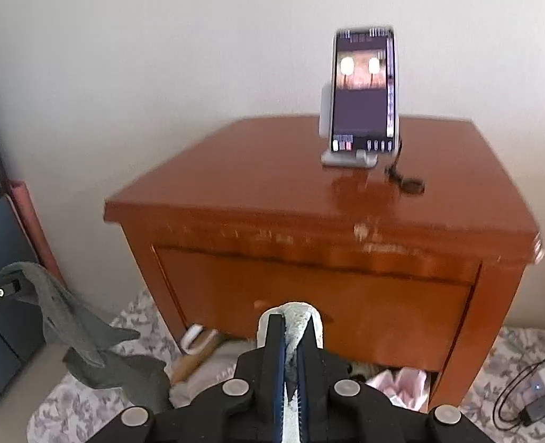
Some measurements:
From the camera's viewpoint, the farther of point (22, 247) and point (191, 271) is point (22, 247).
From the camera's viewpoint, the farther of point (199, 31) and point (409, 235) is point (199, 31).
From the camera's viewpoint, the farther of point (280, 95) and point (362, 137) is point (280, 95).
Measured from the camera, point (363, 226) is 25.5 cm away.
